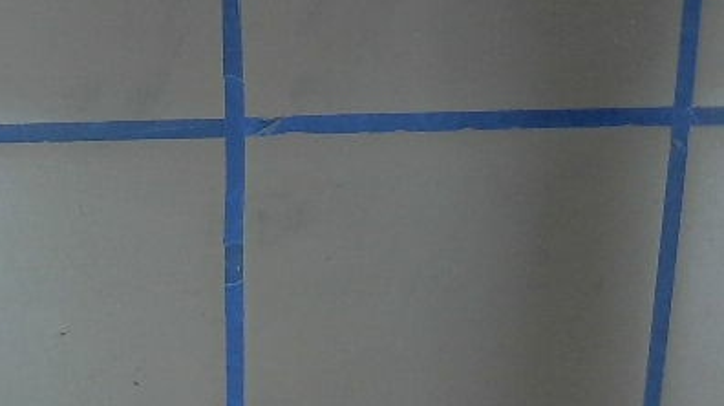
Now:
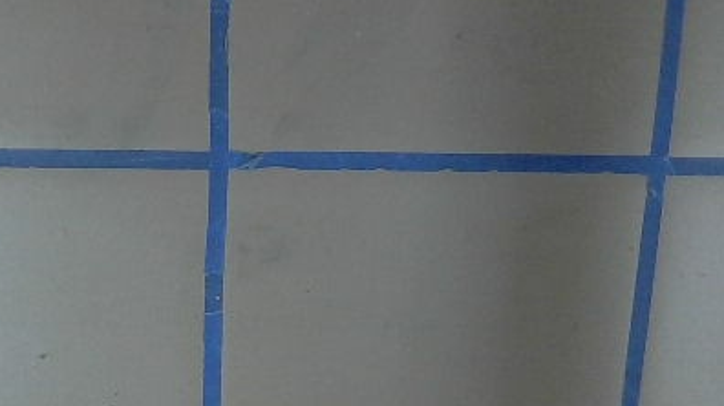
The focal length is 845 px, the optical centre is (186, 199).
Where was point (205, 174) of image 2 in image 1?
[222, 142]
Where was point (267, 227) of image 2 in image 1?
[286, 194]
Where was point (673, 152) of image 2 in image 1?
[697, 102]
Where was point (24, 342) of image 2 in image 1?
[43, 321]
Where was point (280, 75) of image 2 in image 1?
[295, 38]
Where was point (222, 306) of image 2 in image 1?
[242, 276]
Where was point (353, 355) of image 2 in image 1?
[377, 321]
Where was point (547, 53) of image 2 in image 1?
[567, 6]
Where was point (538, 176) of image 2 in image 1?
[560, 132]
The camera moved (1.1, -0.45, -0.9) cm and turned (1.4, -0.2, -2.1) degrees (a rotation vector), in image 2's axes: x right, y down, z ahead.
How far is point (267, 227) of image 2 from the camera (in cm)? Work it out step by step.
Match in image 1: (286, 194)
Lens distortion: small
Corrected for the turn = (286, 194) rotated by (-1.4, 0.2, 2.1) degrees = (289, 218)
Shift in x = 289 - 267 = 22 px
Pixels from centre = 289 - 186 = 103 px
Depth = (focal length × move right - pixels from centre × move ahead) / shift = (845 × 1.1 - 103 × (-0.9)) / 22 = (929.5 - (-92.7)) / 22 = 1022.2 / 22 = 46.5 cm
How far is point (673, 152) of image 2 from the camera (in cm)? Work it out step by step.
Match in image 1: (697, 102)
Lens distortion: small
Corrected for the turn = (697, 102) rotated by (-1.4, 0.2, 2.1) degrees = (703, 141)
Shift in x = 703 - 673 = 30 px
Pixels from centre = 703 - 186 = 517 px
Depth = (focal length × move right - pixels from centre × move ahead) / shift = (845 × 1.1 - 517 × (-0.9)) / 30 = (929.5 - (-465.3)) / 30 = 1394.8 / 30 = 46.5 cm
